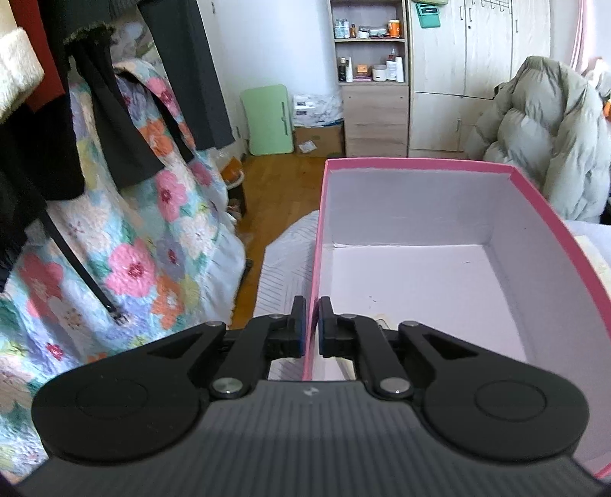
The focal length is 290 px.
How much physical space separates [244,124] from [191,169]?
1575mm

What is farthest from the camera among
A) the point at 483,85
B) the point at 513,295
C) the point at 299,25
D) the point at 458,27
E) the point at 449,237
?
the point at 299,25

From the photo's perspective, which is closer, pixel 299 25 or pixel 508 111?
pixel 508 111

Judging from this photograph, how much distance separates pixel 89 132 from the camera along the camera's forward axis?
1.727 feet

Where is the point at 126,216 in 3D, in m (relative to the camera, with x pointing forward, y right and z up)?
(0.590, -0.445, 0.047)

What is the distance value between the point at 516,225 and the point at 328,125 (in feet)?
6.57

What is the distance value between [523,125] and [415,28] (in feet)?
3.61

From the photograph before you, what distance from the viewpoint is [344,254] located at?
321 mm

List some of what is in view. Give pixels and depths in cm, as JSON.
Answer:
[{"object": "pink cardboard box", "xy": [535, 214], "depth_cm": 20.7}]

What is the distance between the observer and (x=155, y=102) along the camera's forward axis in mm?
761

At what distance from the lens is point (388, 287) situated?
0.918 ft

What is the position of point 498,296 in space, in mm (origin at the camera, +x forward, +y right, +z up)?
(248, 202, -64)

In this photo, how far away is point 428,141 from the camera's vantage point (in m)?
1.87

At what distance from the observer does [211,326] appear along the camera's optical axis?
3.47 inches

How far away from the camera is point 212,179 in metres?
1.09

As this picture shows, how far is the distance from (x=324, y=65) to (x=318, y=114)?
41.0cm

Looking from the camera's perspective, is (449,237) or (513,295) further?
(449,237)

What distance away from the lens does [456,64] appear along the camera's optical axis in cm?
145.7
